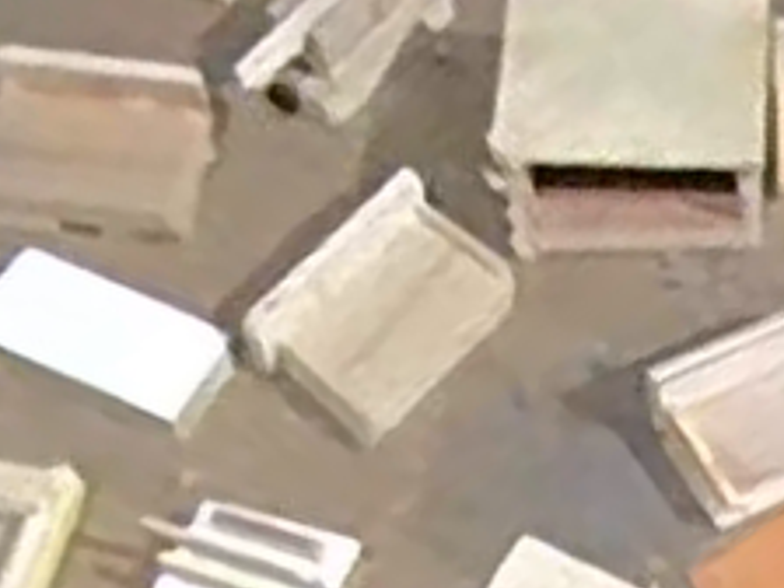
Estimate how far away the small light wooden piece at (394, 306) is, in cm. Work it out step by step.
Opposite edges: (299, 389), (463, 227)
Physical size ≈ 9.0 cm
Size in the image = √((463 − 299)² + (389 − 227)²) = 231 px
Focal length ≈ 2150 px
Distance = focal length × physical size ÷ size in the image = 2150 × 9.0 ÷ 231 = 83.8 cm
